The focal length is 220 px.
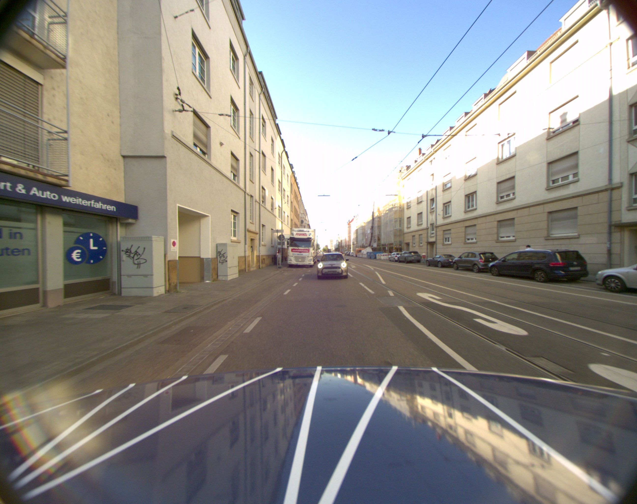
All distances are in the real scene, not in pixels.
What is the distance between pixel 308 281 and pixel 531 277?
11769mm

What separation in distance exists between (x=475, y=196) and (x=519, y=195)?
531 cm

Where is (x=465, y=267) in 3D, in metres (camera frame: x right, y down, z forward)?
(11.23, 1.02, 17.19)

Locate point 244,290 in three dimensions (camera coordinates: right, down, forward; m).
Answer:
(-3.19, 1.50, 9.43)

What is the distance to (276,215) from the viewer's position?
84.4 feet

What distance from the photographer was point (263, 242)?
20.9 meters

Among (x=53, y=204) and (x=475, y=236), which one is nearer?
(x=53, y=204)

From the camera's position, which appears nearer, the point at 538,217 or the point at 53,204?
the point at 53,204

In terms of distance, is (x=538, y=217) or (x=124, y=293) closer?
(x=124, y=293)

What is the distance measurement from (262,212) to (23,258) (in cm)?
1488

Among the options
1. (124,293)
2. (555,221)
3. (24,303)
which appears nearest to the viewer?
(24,303)

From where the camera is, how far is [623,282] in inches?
322

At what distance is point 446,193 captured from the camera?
26.4m

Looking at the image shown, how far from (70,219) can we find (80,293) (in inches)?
80.2

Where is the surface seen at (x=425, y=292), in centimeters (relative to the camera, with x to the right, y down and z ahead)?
(404, 144, 857)

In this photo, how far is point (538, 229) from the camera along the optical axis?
1535cm

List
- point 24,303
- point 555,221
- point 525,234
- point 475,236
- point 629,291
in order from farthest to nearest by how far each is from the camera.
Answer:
1. point 475,236
2. point 525,234
3. point 555,221
4. point 629,291
5. point 24,303

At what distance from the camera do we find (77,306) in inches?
236

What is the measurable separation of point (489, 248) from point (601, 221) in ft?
26.2

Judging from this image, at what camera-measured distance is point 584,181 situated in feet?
41.5

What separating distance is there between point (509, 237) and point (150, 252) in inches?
935

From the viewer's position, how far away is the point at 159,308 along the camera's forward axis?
6175mm

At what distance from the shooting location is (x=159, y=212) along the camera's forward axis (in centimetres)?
736
